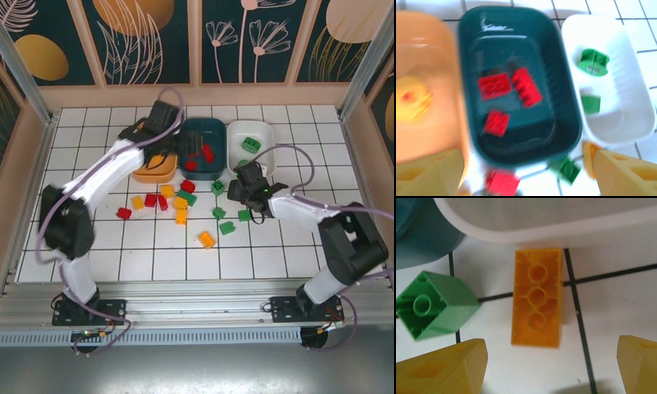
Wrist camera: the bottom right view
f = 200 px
**lateral delta fingertips to the white bowl at column 486, row 212
Use mm. Just the number. Count right as positive.**
-48

**Work out whether, in its camera frame, the gripper shifts up or down to point straight at the white bowl at column 486, row 212.**
up

**How far does the TCP still need to travel forward to reach the level of the green brick at column 433, row 305, in mm? Just the number.**
36

**Would the white bowl at column 486, row 212 remain out ahead of the end effector after it moves 110 millimetres forward? (Y/N)**
N.

